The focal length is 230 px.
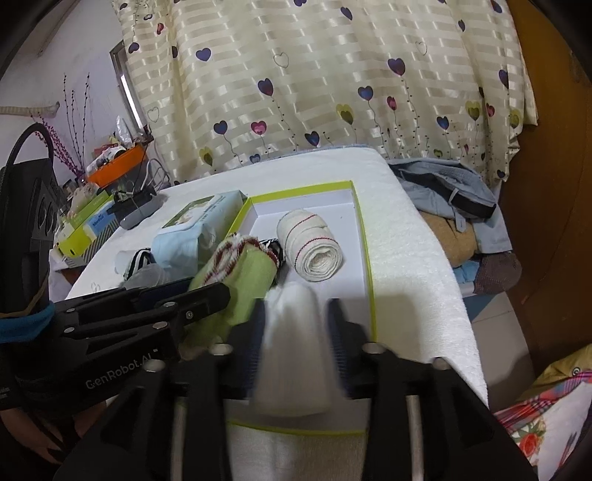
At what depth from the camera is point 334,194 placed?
0.302m

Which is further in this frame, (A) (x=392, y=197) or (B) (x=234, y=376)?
(A) (x=392, y=197)

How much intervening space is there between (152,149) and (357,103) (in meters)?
0.821

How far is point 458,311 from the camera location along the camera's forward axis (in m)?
0.149

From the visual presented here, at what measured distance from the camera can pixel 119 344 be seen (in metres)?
0.061

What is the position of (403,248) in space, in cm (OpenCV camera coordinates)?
(11.4, 0.0, 22.0)

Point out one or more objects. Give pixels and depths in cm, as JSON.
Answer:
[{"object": "blurred white cloth", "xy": [296, 333], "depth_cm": 15.3}]

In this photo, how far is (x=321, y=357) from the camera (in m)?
0.141

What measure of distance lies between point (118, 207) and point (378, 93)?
0.811 metres

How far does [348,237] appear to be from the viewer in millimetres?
254

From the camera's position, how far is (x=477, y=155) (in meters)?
0.591

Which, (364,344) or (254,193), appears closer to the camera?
(364,344)

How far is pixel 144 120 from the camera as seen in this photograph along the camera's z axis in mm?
726

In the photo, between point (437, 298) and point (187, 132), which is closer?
point (437, 298)

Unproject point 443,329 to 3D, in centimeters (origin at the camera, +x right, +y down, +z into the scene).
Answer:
(11.8, 6.4, 14.3)

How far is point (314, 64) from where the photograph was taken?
1.669 ft

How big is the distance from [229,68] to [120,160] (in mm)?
539

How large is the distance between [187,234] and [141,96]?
2.155 feet
